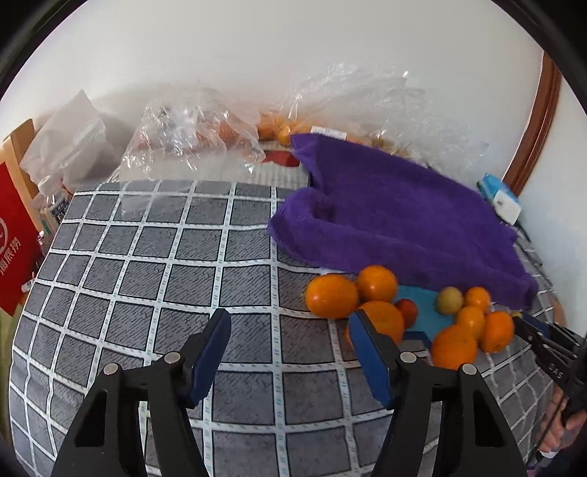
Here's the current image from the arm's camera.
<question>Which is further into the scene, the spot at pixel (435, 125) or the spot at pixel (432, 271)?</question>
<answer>The spot at pixel (435, 125).</answer>
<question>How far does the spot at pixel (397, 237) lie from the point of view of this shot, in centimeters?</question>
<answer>Maybe 21.8 cm.</answer>
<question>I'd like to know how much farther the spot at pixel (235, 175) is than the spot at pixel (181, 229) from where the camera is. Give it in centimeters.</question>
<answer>Around 5.4 cm, I think.</answer>
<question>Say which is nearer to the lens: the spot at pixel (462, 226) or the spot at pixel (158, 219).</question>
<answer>That would be the spot at pixel (158, 219).</answer>
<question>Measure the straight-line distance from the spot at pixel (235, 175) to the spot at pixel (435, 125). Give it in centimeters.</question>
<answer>Straight line: 39.1 cm.</answer>
